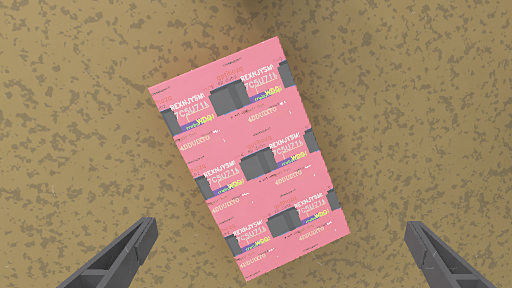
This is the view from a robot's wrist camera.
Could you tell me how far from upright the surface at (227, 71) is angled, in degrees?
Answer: Roughly 90 degrees
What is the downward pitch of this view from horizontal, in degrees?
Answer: Roughly 79 degrees
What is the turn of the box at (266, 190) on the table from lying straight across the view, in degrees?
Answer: Roughly 67 degrees
